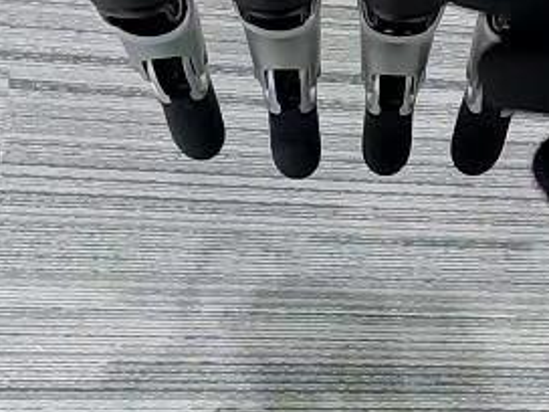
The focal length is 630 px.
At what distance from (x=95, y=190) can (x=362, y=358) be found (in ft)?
0.922

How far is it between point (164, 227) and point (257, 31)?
0.441 metres

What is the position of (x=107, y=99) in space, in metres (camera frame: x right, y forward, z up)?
(-0.150, 0.615, 0.094)

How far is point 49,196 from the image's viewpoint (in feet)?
1.923

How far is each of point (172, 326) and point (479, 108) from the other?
0.427 meters

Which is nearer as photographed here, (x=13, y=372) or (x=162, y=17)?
(x=162, y=17)

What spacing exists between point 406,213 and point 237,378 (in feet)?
0.712

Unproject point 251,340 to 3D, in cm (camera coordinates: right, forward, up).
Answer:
(-2.0, 54.6, -11.8)

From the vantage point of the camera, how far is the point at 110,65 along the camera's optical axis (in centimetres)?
62.5

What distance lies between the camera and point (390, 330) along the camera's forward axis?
549mm

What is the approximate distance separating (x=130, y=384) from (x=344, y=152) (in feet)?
0.934

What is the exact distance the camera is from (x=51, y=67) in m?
0.624

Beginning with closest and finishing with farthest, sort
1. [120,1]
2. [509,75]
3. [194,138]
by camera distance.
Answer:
[509,75] < [120,1] < [194,138]

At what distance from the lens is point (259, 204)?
585 millimetres

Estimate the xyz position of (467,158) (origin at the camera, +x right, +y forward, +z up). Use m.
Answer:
(0.060, 0.196, 0.015)

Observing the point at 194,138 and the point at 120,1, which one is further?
the point at 194,138

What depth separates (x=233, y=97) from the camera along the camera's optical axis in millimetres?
617

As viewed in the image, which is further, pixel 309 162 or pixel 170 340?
pixel 170 340

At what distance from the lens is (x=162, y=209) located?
1.914 ft

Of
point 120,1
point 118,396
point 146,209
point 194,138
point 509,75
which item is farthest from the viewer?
point 146,209

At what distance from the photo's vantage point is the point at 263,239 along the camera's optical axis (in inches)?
22.65

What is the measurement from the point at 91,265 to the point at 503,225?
376 mm

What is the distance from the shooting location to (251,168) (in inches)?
23.47
